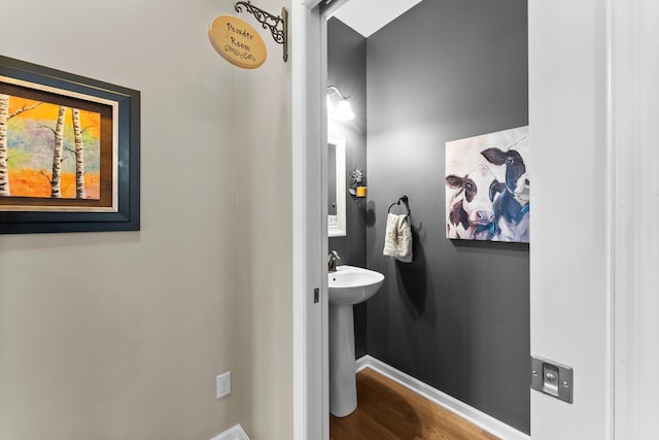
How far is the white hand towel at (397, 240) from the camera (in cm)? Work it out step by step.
Edges: (402, 214), (397, 260)
Physical span ≈ 34.7 cm
Span in the image = sqrt((402 - 397)^2 + (260 - 214)^2) = 46 px
Focal length ≈ 280 px
Distance from the camera = focal length * physical span / span in the image = 280 * 34.7 / 46 = 211.2 cm
